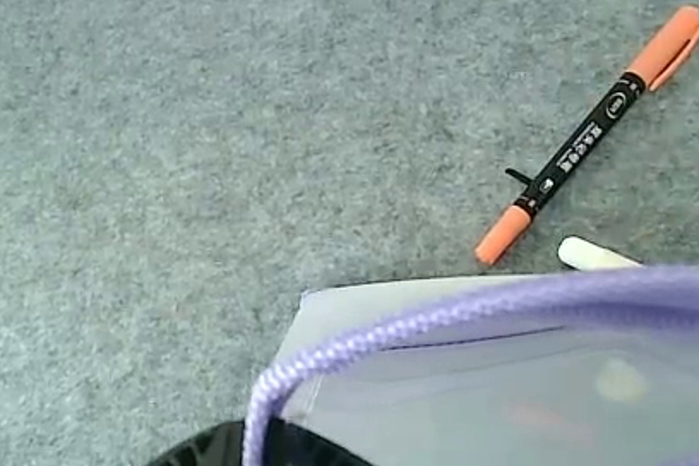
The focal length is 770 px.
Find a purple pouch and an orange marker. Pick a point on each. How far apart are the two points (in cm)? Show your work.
Purple pouch: at (669, 417), depth ≈ 23.5 cm
Orange marker: at (669, 48), depth ≈ 27.4 cm
Difference in the image plane ≈ 12.5 cm
Depth difference = 27.4 − 23.5 = 3.9 cm
Straight-line distance = √(difference in the image plane² + depth difference²) = √(12.5² + 3.9²) = 13.1 cm
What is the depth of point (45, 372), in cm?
28.9
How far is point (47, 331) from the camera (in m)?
0.290
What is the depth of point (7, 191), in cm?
29.8
